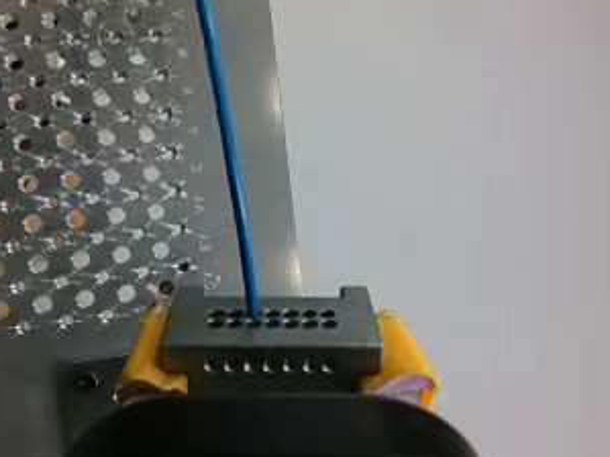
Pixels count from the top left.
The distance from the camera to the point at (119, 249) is 0.31 meters.
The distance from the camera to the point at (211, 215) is 0.32 meters.
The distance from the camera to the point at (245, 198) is 0.32 meters.
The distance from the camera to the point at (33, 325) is 0.29 meters.
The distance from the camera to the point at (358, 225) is 0.37 meters.
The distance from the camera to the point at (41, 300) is 0.29 meters.
